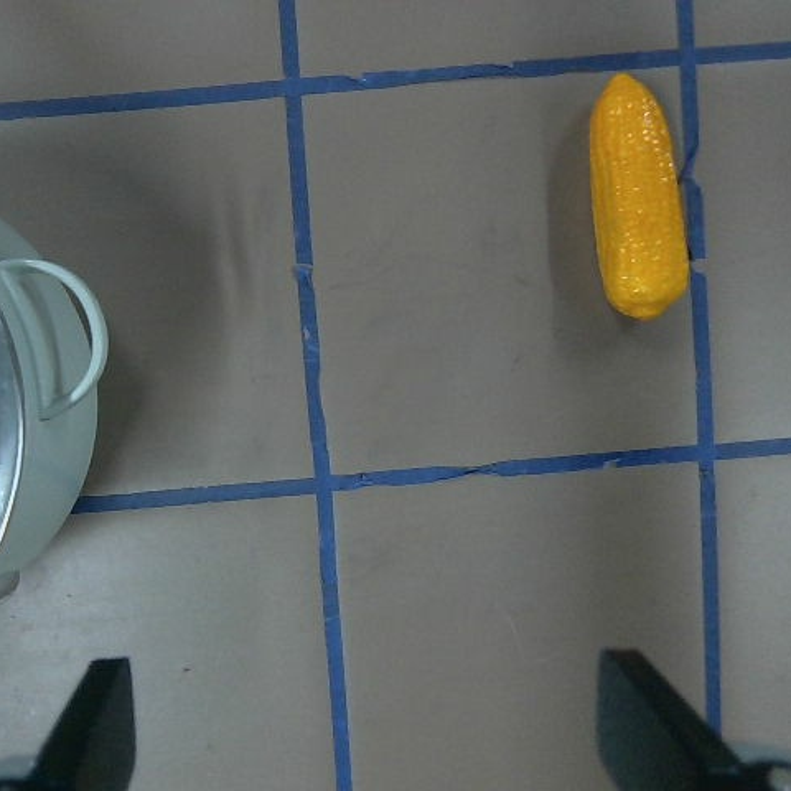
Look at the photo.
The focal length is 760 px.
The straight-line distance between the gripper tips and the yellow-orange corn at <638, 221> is thirty-five centimetres.
